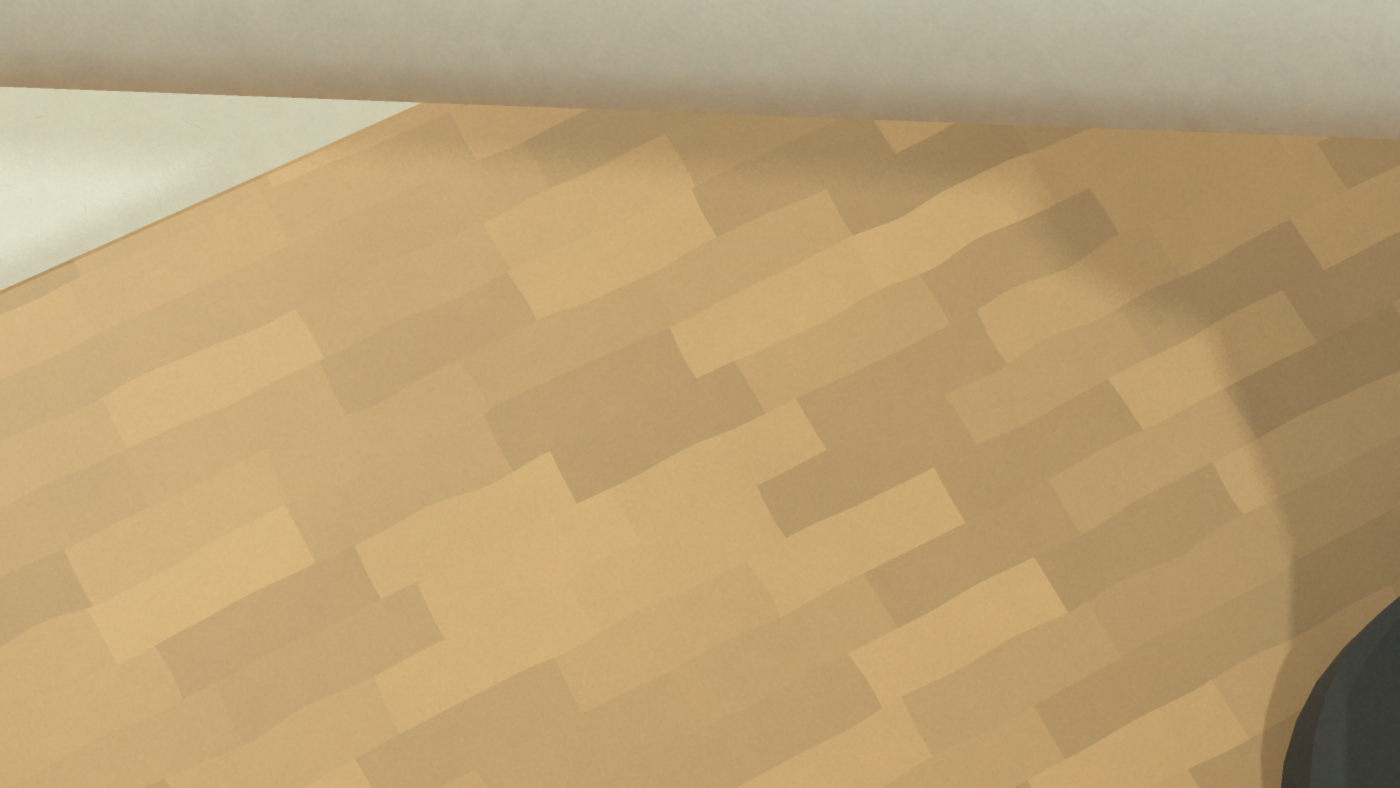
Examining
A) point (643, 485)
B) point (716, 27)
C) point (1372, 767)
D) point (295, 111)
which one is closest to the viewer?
point (716, 27)

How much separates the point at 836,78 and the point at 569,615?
1.262 feet

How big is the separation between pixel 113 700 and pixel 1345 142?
0.347m

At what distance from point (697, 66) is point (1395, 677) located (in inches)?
15.30

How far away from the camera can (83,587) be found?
0.635 meters

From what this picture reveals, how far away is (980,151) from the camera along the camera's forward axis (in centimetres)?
69.2

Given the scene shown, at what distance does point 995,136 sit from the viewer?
694 mm

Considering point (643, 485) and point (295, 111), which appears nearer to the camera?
point (643, 485)

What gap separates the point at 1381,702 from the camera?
607mm

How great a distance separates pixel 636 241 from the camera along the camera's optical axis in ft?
2.220

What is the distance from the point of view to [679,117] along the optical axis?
0.690 m

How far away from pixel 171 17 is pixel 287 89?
0.064 ft

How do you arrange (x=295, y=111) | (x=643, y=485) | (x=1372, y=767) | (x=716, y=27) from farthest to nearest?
(x=295, y=111), (x=643, y=485), (x=1372, y=767), (x=716, y=27)

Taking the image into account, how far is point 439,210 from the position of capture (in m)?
0.677

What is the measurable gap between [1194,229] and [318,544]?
239mm

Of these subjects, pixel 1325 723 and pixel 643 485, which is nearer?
pixel 1325 723

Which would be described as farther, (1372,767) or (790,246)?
(790,246)

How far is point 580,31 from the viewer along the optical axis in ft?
0.880

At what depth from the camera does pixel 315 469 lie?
64.9cm

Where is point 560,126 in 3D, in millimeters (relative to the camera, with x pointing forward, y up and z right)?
(687, 70, -36)

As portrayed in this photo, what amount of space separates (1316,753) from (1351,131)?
364 mm

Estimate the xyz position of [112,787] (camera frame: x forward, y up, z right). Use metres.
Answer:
(0.617, -0.092, -0.137)

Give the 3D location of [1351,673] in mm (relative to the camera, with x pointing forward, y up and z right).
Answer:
(610, -64, 150)
